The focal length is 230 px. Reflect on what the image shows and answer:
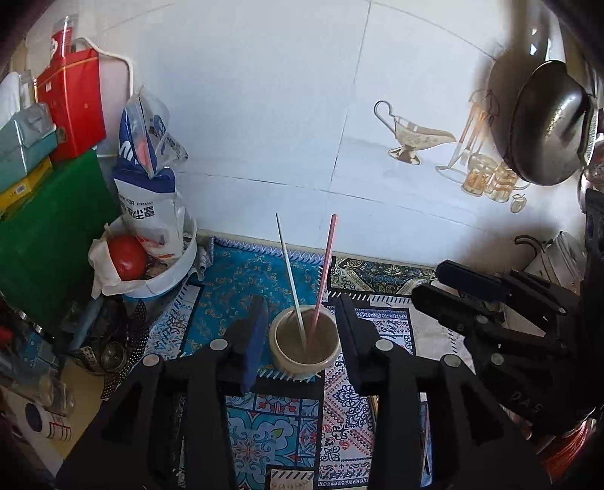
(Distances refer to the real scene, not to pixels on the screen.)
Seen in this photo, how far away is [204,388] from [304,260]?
0.37 metres

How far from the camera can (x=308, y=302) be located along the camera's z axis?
40.8 cm

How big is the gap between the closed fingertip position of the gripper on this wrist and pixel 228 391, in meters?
0.07

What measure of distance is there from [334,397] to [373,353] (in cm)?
29.0

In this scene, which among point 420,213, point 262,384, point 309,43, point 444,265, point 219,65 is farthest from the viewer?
point 420,213

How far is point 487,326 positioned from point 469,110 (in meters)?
0.30

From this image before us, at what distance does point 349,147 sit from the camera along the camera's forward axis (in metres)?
0.30

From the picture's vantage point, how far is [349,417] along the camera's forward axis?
0.884 ft

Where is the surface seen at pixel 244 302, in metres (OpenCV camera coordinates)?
(-0.101, 0.104, 0.389)

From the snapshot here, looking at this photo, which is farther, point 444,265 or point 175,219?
point 175,219

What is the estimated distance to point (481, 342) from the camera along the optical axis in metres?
0.08

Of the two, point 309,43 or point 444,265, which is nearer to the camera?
point 444,265

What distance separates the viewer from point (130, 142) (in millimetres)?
187

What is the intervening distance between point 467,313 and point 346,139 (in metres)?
0.27

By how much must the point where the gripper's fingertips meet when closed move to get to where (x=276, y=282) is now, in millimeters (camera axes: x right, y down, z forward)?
(-49, 41, 299)

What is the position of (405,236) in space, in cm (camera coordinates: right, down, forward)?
(19.1, -1.2, 40.0)

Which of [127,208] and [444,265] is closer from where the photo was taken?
[444,265]

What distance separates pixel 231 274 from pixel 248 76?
339mm

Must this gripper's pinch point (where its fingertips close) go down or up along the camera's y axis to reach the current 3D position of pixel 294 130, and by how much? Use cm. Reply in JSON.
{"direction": "up", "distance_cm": 18.7}

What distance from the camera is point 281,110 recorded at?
0.891 feet

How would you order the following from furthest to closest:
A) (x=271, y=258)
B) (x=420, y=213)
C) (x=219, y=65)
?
1. (x=271, y=258)
2. (x=420, y=213)
3. (x=219, y=65)

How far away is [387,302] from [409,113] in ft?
1.12

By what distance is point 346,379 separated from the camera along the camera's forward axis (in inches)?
12.32

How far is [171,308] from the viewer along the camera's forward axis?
1.158ft

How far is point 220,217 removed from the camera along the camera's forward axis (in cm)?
41.2

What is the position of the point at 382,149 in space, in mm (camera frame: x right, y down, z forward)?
(114, -132, 296)

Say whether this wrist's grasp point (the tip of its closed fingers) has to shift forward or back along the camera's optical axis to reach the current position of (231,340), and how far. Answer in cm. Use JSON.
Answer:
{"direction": "back", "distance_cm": 4.8}
